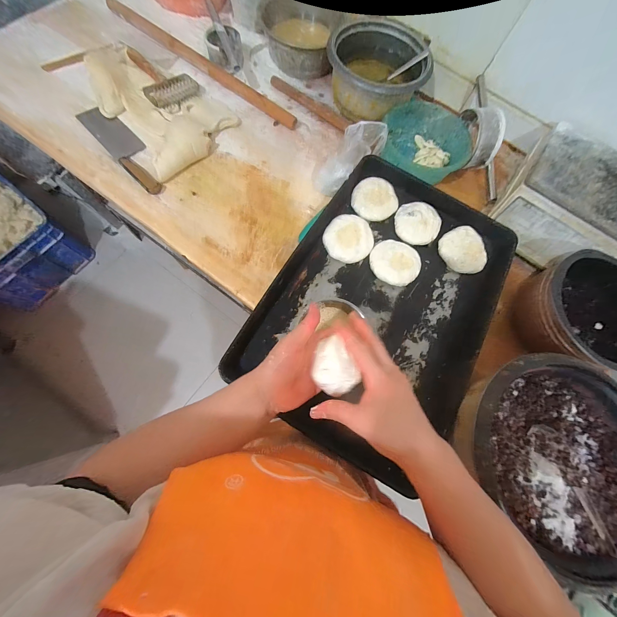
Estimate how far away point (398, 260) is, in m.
0.596
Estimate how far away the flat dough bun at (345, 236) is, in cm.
61.2
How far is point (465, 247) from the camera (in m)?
0.624
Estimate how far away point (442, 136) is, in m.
0.661
